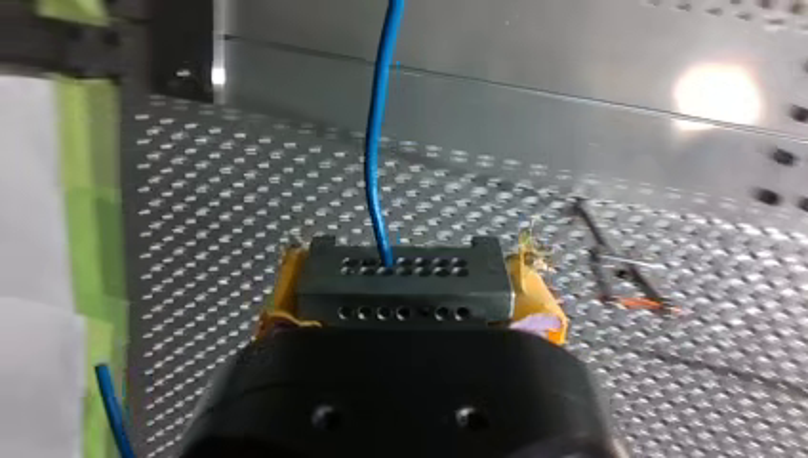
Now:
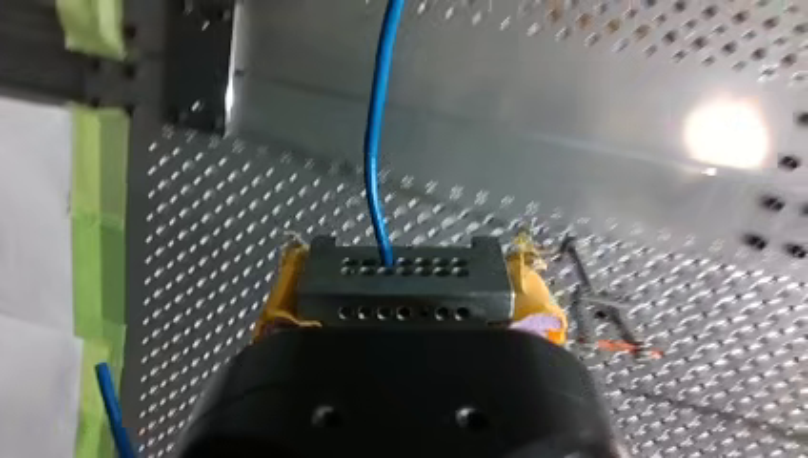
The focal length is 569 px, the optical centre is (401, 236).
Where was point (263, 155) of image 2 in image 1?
[258, 123]
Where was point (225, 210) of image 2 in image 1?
[221, 181]
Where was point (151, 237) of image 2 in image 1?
[147, 209]
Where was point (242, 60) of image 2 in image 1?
[231, 23]
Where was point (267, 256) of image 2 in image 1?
[267, 227]
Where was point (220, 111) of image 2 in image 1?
[208, 78]
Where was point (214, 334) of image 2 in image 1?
[219, 307]
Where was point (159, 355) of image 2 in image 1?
[163, 330]
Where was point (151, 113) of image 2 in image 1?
[139, 82]
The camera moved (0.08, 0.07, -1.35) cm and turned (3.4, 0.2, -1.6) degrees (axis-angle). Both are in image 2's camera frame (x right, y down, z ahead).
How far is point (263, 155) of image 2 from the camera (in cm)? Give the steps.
In image 1: (258, 123)
Lens distortion: small
Without the rotation = (258, 123) rotated by (-3.4, -0.2, 1.6) degrees = (260, 154)
Shift in x = 260 - 263 = -3 px, too small to triangulate
Depth ≈ 46.2 cm
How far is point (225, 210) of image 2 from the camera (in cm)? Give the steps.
In image 1: (221, 181)
Lens distortion: small
Without the rotation = (221, 181) rotated by (-3.4, -0.2, 1.6) degrees = (221, 210)
Shift in x = 221 - 225 = -4 px, too small to triangulate
Depth ≈ 48.2 cm
